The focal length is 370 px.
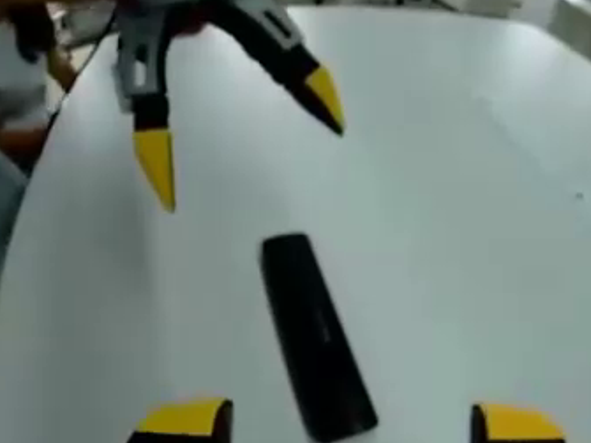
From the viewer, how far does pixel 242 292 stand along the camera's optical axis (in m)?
0.264

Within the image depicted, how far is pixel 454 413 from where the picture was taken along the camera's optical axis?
0.655 ft

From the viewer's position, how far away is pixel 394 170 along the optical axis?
0.355 m

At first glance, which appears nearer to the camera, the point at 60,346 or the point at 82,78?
the point at 60,346

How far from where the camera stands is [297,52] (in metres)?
0.234

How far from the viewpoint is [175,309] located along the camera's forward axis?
0.830ft

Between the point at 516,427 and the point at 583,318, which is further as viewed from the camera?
the point at 583,318

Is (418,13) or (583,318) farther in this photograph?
(418,13)

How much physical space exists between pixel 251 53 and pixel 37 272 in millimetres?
253

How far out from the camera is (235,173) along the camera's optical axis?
35.0 centimetres

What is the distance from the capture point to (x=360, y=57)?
54.3cm

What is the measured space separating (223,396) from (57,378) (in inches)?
4.98

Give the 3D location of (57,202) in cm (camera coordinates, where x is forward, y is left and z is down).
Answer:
(32.6, 24.4, -1.9)

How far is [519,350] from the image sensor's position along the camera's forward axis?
8.85 inches

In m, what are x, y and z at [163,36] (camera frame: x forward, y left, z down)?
(0.203, 0.086, -0.114)

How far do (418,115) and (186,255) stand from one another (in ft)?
1.039

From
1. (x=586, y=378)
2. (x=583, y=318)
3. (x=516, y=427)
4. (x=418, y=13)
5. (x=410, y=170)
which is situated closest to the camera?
(x=516, y=427)

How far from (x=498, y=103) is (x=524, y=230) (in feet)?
0.847

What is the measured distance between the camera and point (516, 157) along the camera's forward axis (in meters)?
0.378

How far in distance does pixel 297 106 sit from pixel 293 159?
0.101 m

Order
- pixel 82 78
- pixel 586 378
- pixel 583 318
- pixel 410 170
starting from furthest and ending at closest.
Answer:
1. pixel 82 78
2. pixel 410 170
3. pixel 583 318
4. pixel 586 378

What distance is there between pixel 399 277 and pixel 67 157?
377 mm

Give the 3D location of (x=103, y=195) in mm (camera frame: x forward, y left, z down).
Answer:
(332, 189, -25)
